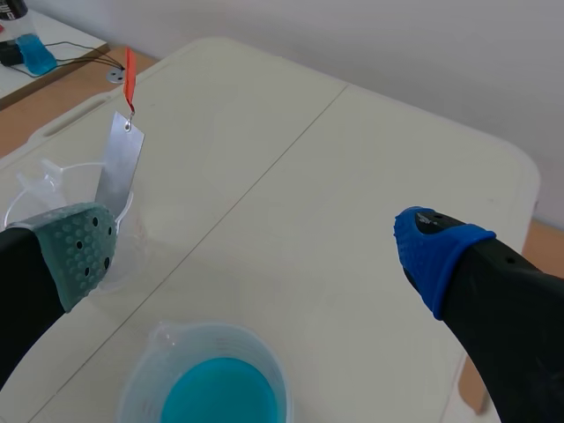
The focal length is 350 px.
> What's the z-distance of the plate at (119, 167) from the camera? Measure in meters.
0.253
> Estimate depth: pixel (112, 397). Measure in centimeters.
25.9
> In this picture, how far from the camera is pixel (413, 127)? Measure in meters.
0.433
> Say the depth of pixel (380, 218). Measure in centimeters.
35.3
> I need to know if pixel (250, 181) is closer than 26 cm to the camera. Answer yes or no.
No.
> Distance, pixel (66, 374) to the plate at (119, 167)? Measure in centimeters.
16.9
